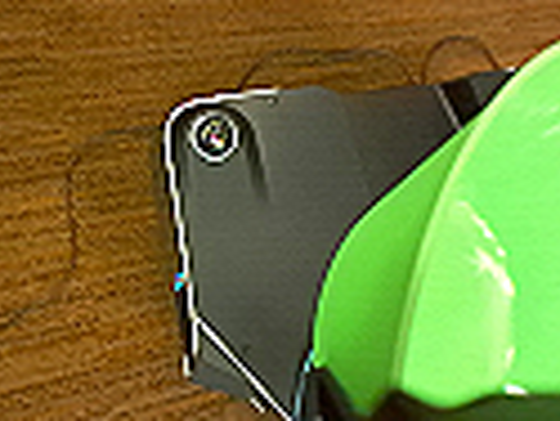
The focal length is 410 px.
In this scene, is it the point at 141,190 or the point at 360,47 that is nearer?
the point at 141,190

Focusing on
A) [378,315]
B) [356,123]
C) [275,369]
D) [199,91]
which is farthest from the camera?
[199,91]

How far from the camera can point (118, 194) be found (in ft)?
2.27

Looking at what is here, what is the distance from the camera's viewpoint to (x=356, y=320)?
13.4 cm

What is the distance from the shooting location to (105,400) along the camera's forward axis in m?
0.65

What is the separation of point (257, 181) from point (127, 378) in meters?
0.43

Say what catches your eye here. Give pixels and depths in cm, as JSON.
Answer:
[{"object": "wood floor", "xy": [11, 226], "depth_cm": 64.5}, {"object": "green bowl", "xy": [517, 235], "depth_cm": 17.5}]

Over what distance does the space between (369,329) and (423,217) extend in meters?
0.04

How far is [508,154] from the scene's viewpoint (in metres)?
0.16

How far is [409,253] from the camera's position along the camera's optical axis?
116 mm

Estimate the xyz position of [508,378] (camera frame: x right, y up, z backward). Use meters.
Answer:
(0.094, -0.069, -0.171)

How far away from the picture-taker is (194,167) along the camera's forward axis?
469mm

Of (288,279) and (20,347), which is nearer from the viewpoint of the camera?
(288,279)

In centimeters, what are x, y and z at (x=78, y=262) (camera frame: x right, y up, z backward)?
(-33.3, -8.5, -65.9)

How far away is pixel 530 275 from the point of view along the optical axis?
176 millimetres

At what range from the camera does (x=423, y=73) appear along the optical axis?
95.1 centimetres

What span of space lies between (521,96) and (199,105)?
0.40 metres

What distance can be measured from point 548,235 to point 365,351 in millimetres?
102
